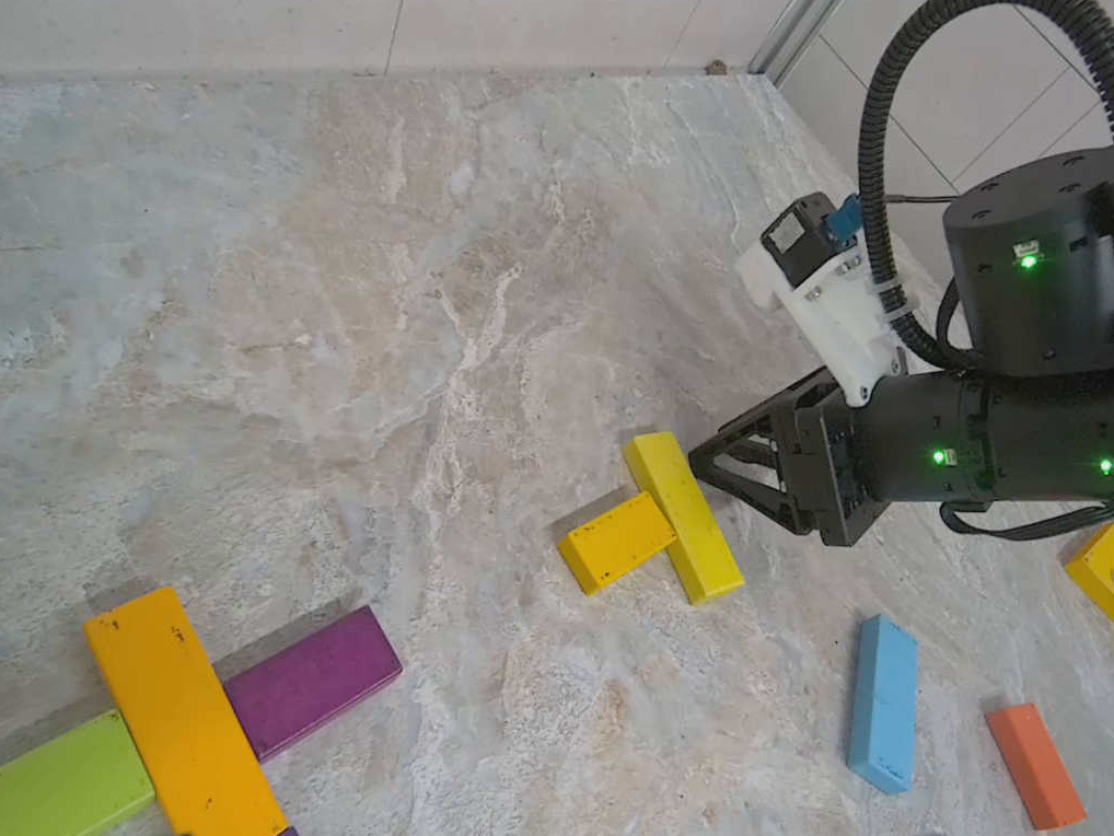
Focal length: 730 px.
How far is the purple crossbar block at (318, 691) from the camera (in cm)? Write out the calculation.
Actual size ≈ 2.8 cm
Opposite edges: (293, 645), (333, 717)
Size in pixels = √((333 − 293)² + (717 − 645)²) = 82 px
Distance from the camera = focal length × actual size / size in pixels = 730 × 2.8 / 82 = 24.9 cm
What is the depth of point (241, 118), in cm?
39.9
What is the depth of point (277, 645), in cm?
27.6
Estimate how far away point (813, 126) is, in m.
0.759
